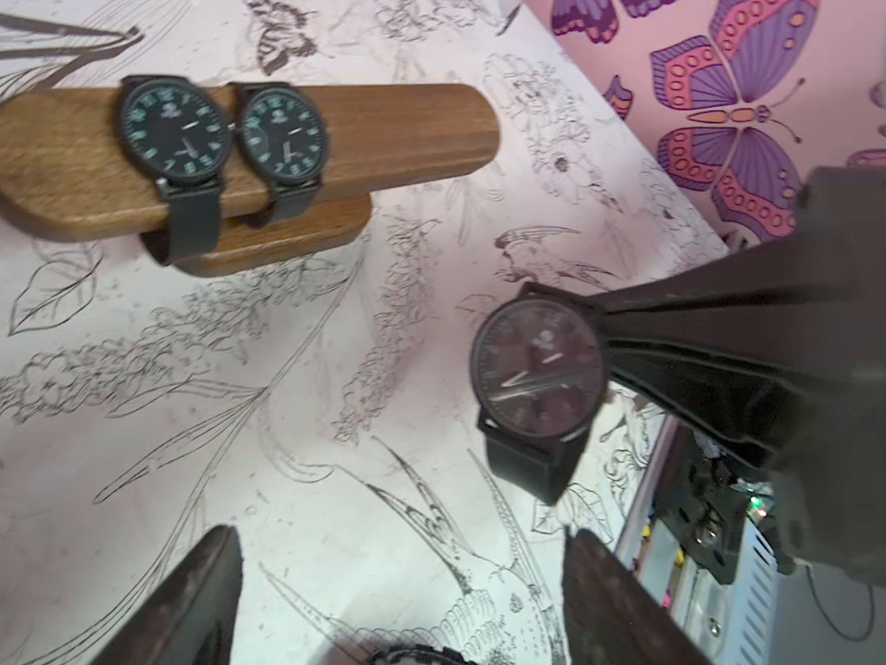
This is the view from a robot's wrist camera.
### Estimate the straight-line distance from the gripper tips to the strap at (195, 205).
Roughly 14.8 centimetres

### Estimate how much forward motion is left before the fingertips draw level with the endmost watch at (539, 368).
Roughly 5.8 centimetres

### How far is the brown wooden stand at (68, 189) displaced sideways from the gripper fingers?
Left: 11.4 centimetres

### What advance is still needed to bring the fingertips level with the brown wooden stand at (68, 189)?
Roughly 10.1 centimetres

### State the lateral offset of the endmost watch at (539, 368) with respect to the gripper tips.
Right: 4.0 centimetres

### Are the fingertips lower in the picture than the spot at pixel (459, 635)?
No

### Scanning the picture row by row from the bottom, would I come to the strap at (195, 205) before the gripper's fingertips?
No

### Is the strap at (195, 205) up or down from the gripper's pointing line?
Up

